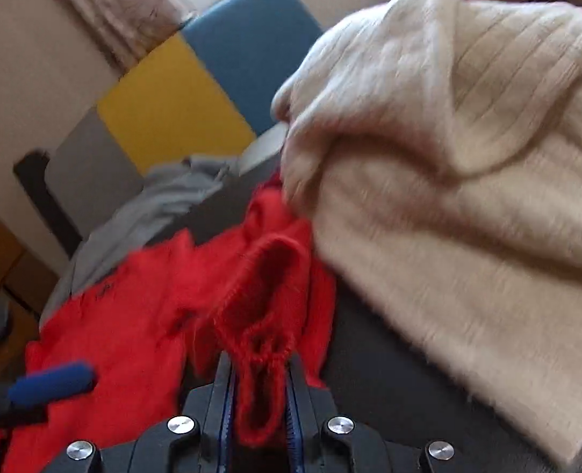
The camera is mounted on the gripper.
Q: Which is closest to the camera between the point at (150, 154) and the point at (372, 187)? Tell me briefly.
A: The point at (372, 187) is the nearer one.
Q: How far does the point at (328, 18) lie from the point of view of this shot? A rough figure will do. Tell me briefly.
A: The camera is 107 centimetres from the point at (328, 18).
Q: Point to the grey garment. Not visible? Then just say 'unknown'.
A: (150, 209)
